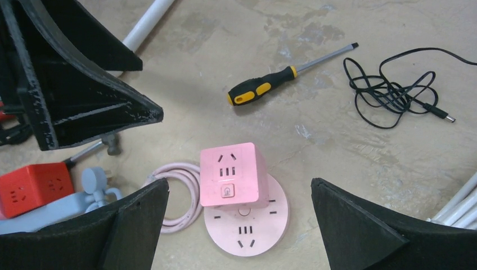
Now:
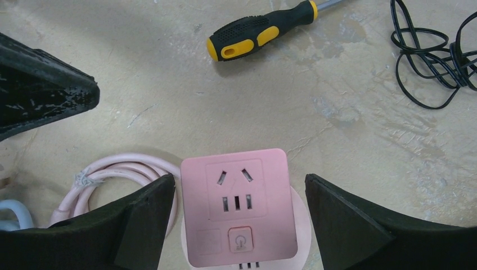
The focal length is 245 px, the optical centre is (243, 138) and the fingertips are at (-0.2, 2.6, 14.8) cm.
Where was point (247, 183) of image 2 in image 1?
[233, 161]
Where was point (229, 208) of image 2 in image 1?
[222, 174]
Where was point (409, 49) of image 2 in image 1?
[360, 89]
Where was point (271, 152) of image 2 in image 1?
[247, 144]
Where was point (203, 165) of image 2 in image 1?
[211, 152]
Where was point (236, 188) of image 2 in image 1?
[227, 164]
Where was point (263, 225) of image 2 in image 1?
[240, 183]
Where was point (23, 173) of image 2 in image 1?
[119, 177]
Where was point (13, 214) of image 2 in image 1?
[113, 198]
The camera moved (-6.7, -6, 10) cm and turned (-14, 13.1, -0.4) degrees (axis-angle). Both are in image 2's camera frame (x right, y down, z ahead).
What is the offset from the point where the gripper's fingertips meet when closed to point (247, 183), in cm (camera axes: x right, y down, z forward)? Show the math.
In image 1: (233, 161)
Lens distortion: small
Without the rotation = (233, 161) rotated by (14, -13.1, 0.4) degrees = (175, 100)
Disparity in y = 100 − 183 = -83 px
Pixels from centre = 100 − 138 = -38 px
Depth = (focal length × move down − pixels from centre × move ahead) ÷ disparity = (245 × (-6) − (-38) × 10) ÷ (-83) = (-1470 − (-380)) ÷ (-83) = -1090 ÷ (-83) = 13.1 cm
Right of the camera = (x − centre x) × depth ÷ focal length = (247 − 243) × 13.1 ÷ 245 = 0.2 cm
Down from the camera = (y − centre y) × depth ÷ focal length = (183 − 138) × 13.1 ÷ 245 = 2.4 cm
Offset = (right, down, depth) − fingertips = (0.2, 2.4, 13.1) − (-0.2, 2.6, 14.8) = (0.4, -0.2, -1.7) cm
Between the fingers? maybe
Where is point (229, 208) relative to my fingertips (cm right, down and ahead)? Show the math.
In image 1: (222, 174)
Lens distortion: small
Without the rotation = (222, 174) rotated by (14, -13.1, 0.4) degrees = (163, 113)
Disparity in y = 113 − 208 = -95 px
Pixels from centre = 113 − 138 = -25 px
Depth = (focal length × move down − pixels from centre × move ahead) ÷ disparity = (245 × (-6) − (-25) × 10) ÷ (-95) = (-1470 − (-250)) ÷ (-95) = -1220 ÷ (-95) = 12.8 cm
Right of the camera = (x − centre x) × depth ÷ focal length = (229 − 243) × 12.8 ÷ 245 = -0.7 cm
Down from the camera = (y − centre y) × depth ÷ focal length = (208 − 138) × 12.8 ÷ 245 = 3.7 cm
Offset = (right, down, depth) − fingertips = (-0.7, 3.7, 12.8) − (-0.2, 2.6, 14.8) = (-0.5, 1.1, -2.0) cm
Between the fingers? yes
